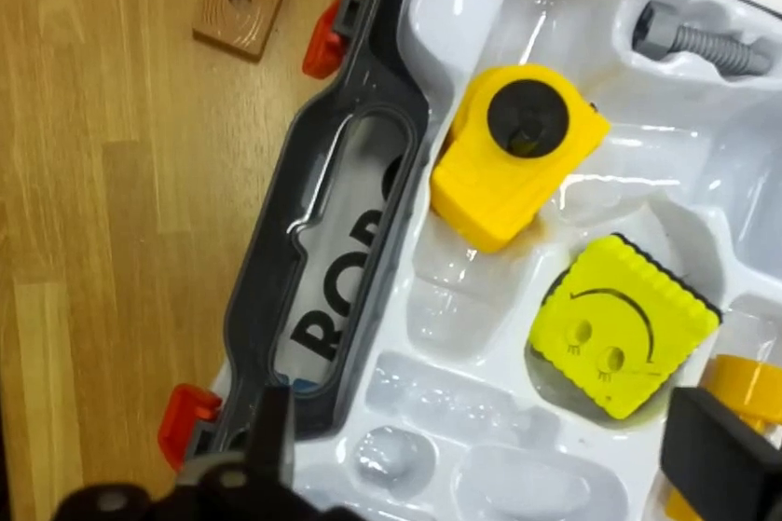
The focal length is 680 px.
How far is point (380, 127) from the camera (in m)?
0.253
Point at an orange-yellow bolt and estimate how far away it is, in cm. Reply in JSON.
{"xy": [754, 391], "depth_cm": 25.1}
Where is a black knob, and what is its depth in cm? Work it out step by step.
Position in the image: (528, 119)
Endpoints: (487, 118), (568, 118)
Size in the image = 568 - 487 = 81 px
True size: about 3.0 cm
Depth = focal length * true size / size in the image = 680 * 3.0 / 81 = 25.2 cm
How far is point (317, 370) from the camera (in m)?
0.253
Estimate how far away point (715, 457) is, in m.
0.138
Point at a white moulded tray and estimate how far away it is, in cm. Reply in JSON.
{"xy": [451, 321], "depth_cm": 25.8}
